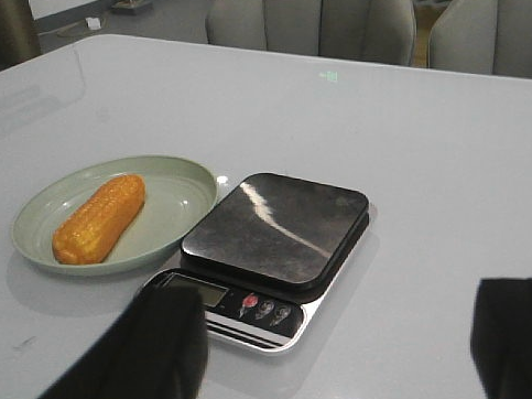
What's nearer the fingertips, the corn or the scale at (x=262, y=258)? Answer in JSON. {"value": "scale"}
